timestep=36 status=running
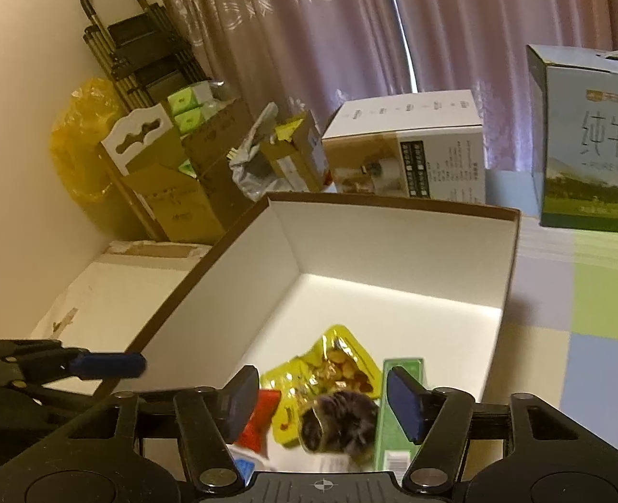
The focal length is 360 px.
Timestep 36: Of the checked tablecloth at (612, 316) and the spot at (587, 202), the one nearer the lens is the checked tablecloth at (612, 316).
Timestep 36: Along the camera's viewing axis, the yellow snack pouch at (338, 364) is 11.0 inches out.
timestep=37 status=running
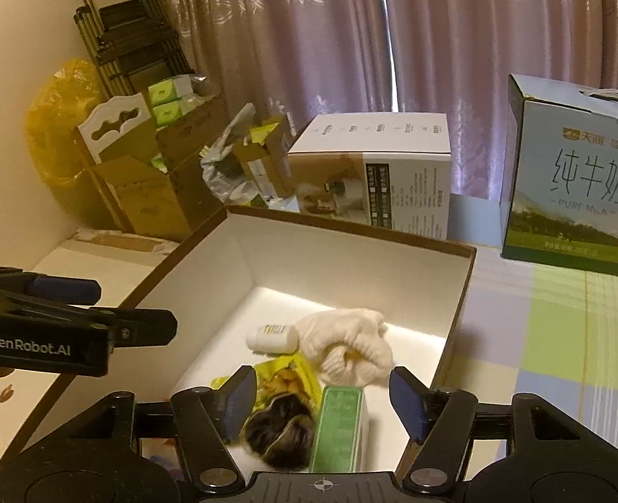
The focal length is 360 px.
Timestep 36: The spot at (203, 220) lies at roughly 40.1 inches from the camera.
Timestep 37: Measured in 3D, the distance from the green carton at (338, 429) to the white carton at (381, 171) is 9.7 inches.
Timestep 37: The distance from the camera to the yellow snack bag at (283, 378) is 11.1 inches.
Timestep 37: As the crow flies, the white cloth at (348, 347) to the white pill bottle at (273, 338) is 2.9 inches.
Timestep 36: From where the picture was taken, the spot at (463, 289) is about 11.3 inches away.
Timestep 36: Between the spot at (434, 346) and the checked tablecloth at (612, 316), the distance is 7.0 inches.
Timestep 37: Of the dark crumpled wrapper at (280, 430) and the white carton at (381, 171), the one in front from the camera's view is the dark crumpled wrapper.
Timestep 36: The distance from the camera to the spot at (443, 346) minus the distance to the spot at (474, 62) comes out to -27.0 inches.
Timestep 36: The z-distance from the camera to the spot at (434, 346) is 11.3 inches.
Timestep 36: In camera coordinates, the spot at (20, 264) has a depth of 40.4 inches.
